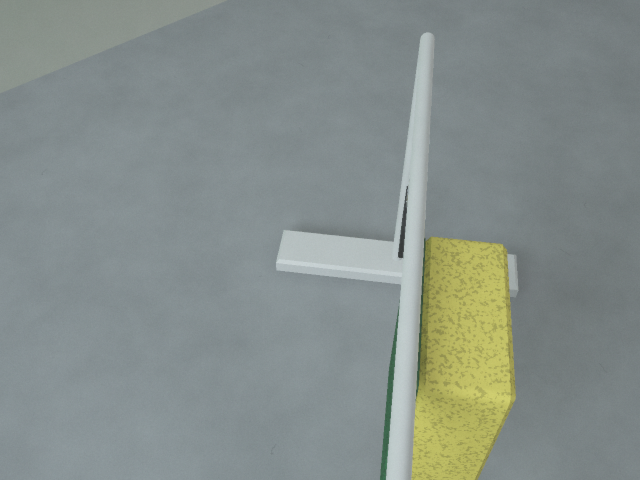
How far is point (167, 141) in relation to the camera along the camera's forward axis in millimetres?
540

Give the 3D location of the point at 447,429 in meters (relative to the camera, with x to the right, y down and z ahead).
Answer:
(0.043, 0.064, 0.225)

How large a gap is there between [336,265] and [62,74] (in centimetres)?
33.5

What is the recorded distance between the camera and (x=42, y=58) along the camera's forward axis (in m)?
1.782

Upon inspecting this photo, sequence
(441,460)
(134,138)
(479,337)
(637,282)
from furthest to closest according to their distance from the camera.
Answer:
(134,138), (637,282), (441,460), (479,337)

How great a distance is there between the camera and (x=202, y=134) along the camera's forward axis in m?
0.546

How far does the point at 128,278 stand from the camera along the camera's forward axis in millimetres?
449

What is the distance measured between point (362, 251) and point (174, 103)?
9.22 inches

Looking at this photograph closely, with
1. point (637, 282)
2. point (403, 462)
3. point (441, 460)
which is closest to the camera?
point (403, 462)

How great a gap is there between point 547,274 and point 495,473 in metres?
0.149

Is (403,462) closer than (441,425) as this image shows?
Yes

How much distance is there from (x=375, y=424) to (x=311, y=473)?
4.6 cm

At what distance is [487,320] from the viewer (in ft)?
0.735

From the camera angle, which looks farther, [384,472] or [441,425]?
[384,472]

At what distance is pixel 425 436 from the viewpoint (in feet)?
0.759

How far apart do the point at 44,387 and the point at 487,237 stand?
30.8 centimetres

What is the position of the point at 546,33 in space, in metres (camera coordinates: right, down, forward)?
(0.220, -0.200, 0.644)

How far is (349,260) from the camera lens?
0.444 metres

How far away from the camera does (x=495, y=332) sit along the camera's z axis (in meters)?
0.221

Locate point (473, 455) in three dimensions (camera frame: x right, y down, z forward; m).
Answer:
(0.055, 0.077, 0.237)

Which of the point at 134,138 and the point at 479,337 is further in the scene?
the point at 134,138

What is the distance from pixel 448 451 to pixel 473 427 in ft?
0.071

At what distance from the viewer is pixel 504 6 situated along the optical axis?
2.219 feet
